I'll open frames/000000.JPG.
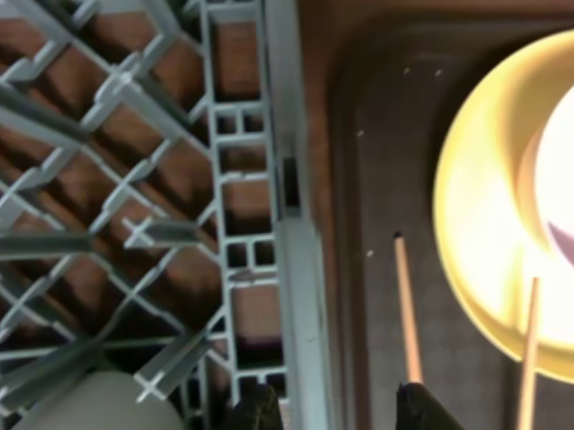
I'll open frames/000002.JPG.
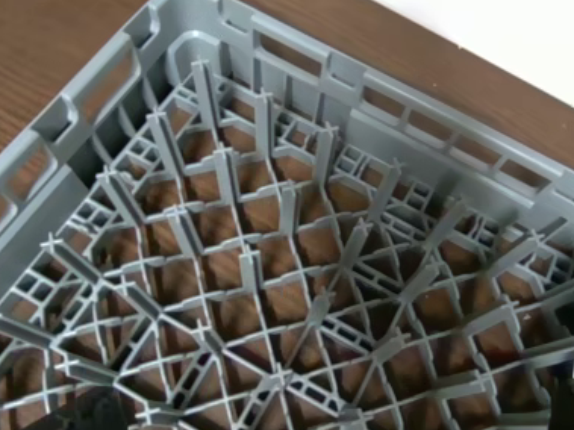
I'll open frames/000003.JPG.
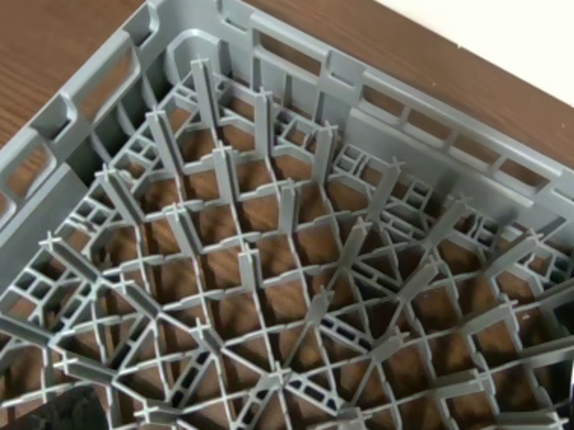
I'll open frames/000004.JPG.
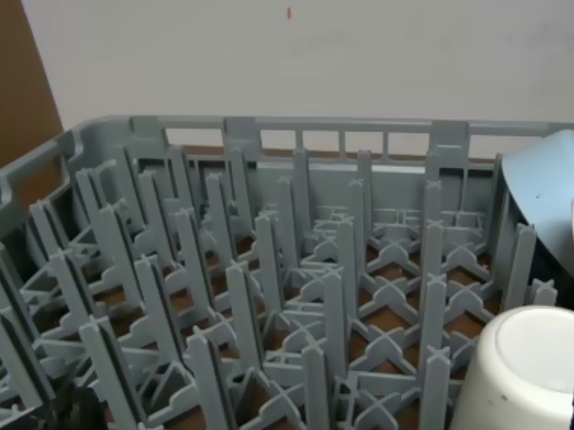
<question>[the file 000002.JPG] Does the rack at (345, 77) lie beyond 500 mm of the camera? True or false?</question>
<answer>false</answer>
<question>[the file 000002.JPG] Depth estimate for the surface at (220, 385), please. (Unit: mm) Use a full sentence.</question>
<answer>Seen from the camera, the surface at (220, 385) lies at a depth of 355 mm.</answer>
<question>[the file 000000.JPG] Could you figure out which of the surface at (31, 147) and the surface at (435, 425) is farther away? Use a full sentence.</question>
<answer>When the surface at (31, 147) and the surface at (435, 425) are compared by camera distance, the farther is the surface at (31, 147).</answer>
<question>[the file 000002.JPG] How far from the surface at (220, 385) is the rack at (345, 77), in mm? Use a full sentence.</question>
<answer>The real-world distance between the rack at (345, 77) and the surface at (220, 385) is approximately 248 mm.</answer>
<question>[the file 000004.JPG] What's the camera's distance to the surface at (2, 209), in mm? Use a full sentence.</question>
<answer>The camera's distance to the surface at (2, 209) comes out to 390 mm.</answer>
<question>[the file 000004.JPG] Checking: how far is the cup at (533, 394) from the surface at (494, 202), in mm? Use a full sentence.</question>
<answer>Going straight from the cup at (533, 394) to the surface at (494, 202) covers 248 mm.</answer>
